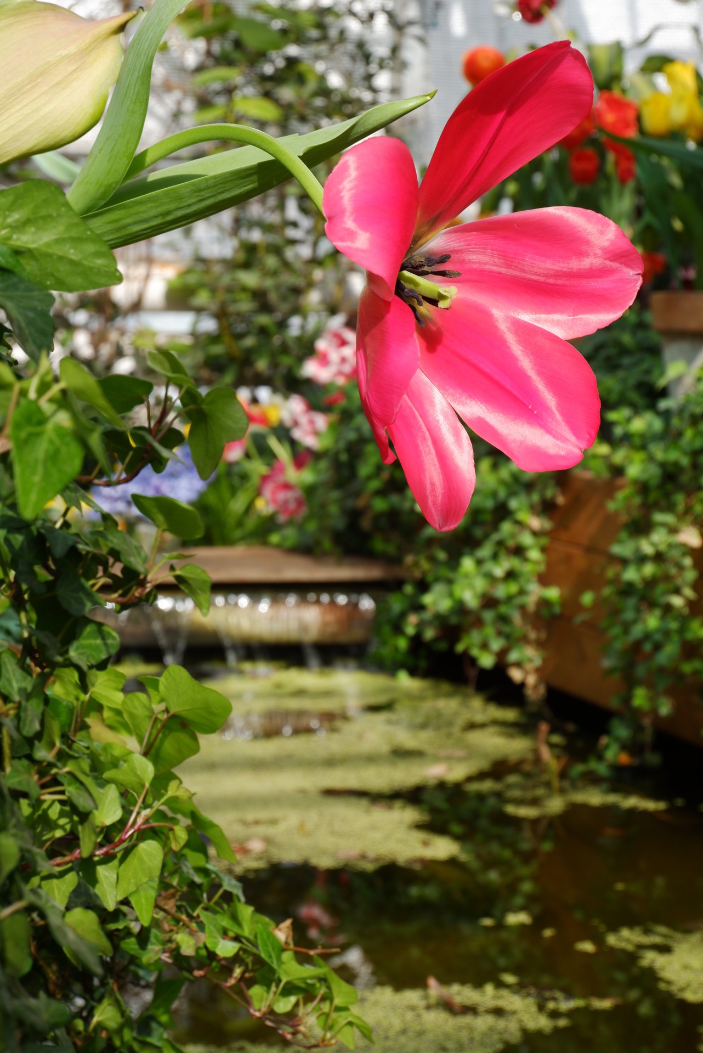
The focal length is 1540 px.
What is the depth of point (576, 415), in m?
0.396
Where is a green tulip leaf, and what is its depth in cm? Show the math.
Pixel: (224, 179)
Opposite edges: (91, 226), (429, 97)
Size in the image = sqrt((429 - 91)**2 + (226 - 97)**2) = 362 px
Physical size ~ 9.7 cm
Depth = focal length * physical size / size in the image = 1540 * 9.7 / 362 = 41.3 cm
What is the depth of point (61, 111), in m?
0.394
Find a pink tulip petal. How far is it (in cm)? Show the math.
Pixel: (545, 266)
Opposite edges: (427, 247), (640, 283)
Size in the image = sqrt((640 - 427)**2 + (283 - 247)**2) = 216 px
Physical size ~ 5.7 cm
Depth = focal length * physical size / size in the image = 1540 * 5.7 / 216 = 40.6 cm
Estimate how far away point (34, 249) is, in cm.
37.1
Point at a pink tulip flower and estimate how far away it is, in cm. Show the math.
Pixel: (479, 290)
Opposite edges: (454, 525), (495, 71)
Size in the image = sqrt((495 - 454)**2 + (525 - 71)**2) = 456 px
Physical size ~ 11.8 cm
Depth = focal length * physical size / size in the image = 1540 * 11.8 / 456 = 39.9 cm
